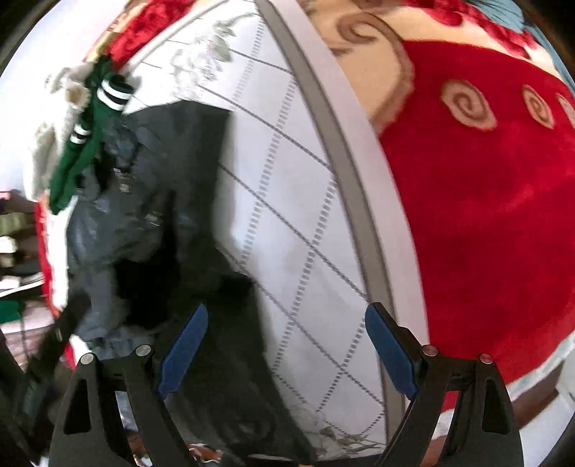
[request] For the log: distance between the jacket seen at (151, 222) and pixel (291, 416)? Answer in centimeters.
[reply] About 21.9 centimeters.
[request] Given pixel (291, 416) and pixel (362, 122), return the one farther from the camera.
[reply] Pixel (291, 416).
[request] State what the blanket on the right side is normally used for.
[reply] Keeping warm in bed
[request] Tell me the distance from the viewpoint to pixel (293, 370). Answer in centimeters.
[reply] About 15.8 centimeters.
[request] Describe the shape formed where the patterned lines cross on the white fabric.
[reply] The crossing lines form diamond shapes.
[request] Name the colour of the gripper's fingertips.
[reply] Blue
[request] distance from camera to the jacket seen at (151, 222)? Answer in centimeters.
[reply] About 17.2 centimeters.
